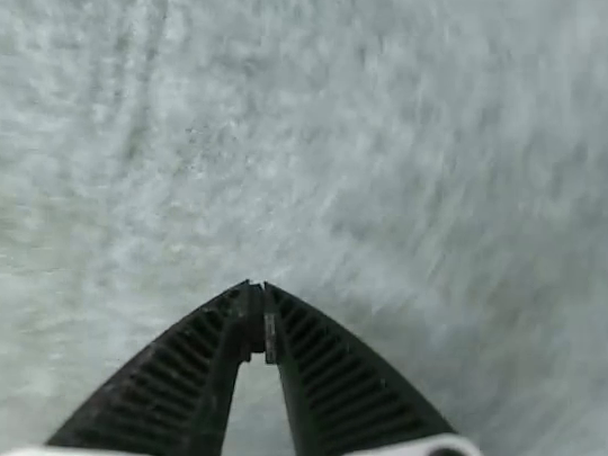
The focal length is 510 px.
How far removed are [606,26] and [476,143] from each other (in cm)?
3.8

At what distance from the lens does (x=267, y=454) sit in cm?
19.2

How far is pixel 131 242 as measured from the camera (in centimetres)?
15.1

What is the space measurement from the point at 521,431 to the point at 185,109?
159 mm

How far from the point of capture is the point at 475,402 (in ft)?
0.584

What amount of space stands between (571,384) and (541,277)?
47 mm

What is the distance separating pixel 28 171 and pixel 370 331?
4.40 inches

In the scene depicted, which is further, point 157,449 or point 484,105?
point 484,105

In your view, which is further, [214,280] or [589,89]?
[214,280]

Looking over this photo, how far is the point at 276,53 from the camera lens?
124 mm

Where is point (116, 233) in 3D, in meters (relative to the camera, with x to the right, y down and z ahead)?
(-0.055, 0.002, 0.149)

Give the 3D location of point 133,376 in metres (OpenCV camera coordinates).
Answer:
(-0.032, 0.028, 0.096)

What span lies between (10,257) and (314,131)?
101 mm

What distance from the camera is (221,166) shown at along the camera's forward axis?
0.452ft

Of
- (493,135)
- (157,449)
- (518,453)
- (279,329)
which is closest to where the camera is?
(157,449)

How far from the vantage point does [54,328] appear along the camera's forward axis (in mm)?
168

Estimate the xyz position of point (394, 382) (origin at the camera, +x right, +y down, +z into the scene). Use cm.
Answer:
(1.7, 2.9, 9.5)

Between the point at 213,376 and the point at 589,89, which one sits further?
the point at 589,89

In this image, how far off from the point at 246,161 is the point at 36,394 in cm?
12.1

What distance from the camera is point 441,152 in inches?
5.29

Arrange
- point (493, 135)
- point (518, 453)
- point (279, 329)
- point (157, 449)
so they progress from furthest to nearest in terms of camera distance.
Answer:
point (518, 453), point (493, 135), point (279, 329), point (157, 449)

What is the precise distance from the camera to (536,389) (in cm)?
17.4

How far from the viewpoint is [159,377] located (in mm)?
97
